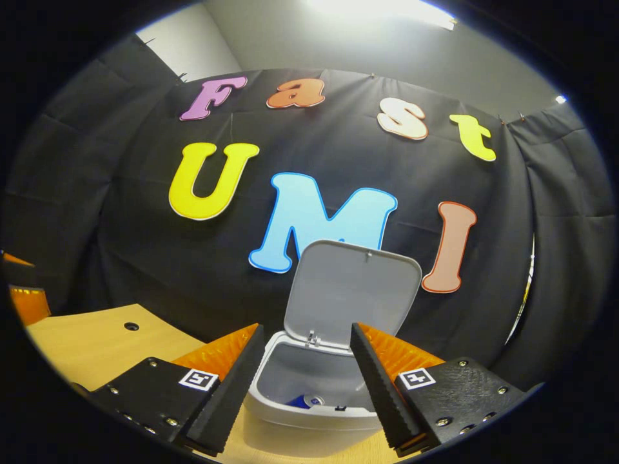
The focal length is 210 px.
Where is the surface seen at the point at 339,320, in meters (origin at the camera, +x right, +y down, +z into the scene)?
(0.046, 0.153, 0.283)

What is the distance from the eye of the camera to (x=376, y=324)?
0.905ft

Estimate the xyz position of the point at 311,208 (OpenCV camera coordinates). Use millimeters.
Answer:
(4, -69, 522)

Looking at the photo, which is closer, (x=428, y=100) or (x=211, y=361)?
(x=211, y=361)

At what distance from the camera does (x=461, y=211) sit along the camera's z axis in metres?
0.48

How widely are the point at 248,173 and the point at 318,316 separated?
48.1cm

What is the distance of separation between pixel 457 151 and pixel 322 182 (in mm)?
497

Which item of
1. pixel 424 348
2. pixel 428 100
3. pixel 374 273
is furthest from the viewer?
pixel 428 100

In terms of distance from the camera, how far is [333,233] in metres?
0.50

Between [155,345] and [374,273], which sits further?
[155,345]

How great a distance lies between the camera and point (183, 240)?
0.55 m

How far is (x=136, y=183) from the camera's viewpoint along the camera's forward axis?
56.9 centimetres

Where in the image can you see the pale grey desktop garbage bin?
[312, 412]

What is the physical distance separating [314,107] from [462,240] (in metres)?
0.68

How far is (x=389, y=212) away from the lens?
50.4cm

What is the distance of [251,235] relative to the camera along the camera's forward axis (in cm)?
53.6

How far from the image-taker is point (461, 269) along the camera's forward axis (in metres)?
0.48

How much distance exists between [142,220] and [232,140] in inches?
18.27
